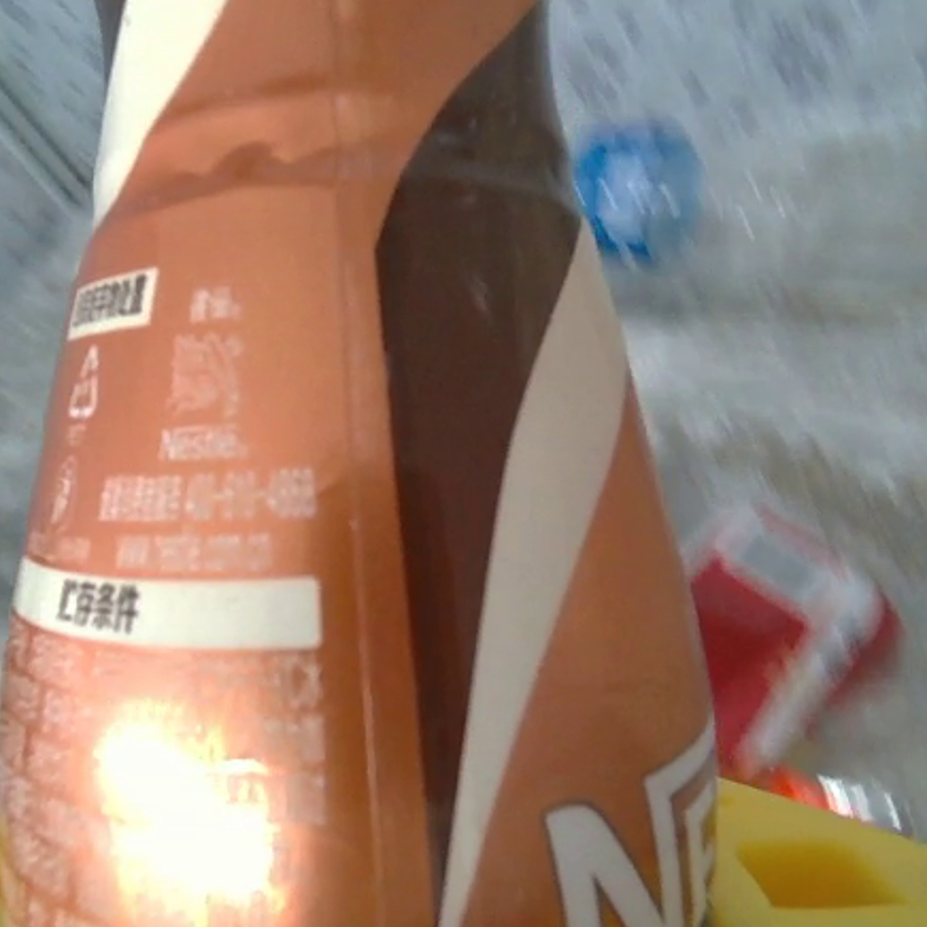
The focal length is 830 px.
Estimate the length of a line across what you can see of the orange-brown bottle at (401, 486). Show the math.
Physical size ≈ 4.9 cm
Opposite edges: (37, 486), (655, 486)
Size in the image = 655 - 37 = 618 px
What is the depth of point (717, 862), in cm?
6.5
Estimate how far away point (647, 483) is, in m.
0.066
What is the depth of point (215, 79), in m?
0.061
